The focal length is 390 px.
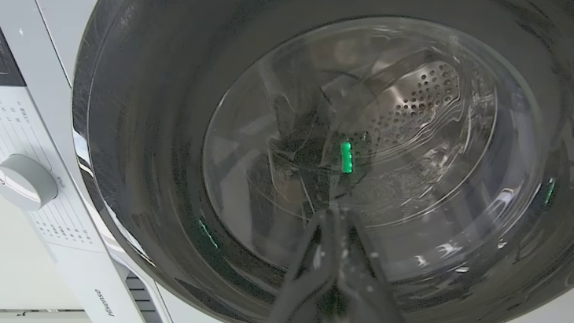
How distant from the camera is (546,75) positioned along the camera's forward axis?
0.841 ft

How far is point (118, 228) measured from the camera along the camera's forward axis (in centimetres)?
35.5

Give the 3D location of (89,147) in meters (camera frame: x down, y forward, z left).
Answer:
(-0.010, 0.314, 0.150)

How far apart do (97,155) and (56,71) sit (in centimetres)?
9.0

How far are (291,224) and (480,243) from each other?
202 mm

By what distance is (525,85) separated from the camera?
268 mm

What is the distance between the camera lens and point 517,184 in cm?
33.0

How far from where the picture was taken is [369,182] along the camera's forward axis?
39.8 centimetres

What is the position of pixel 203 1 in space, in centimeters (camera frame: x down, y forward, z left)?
(-9.5, 24.8, 5.0)

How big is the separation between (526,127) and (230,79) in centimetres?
23.2

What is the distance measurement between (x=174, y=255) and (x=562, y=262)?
0.372 meters

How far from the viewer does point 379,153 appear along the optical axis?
38.3cm

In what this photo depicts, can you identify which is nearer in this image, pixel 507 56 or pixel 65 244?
pixel 507 56

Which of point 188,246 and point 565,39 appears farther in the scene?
point 188,246

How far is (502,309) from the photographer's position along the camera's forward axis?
1.256ft

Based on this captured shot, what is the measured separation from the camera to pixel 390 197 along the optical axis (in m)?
0.404

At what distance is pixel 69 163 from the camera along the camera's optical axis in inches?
15.70

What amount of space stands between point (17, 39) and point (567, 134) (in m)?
0.440

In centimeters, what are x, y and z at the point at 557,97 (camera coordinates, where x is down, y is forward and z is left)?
(-4.7, 26.2, -19.3)
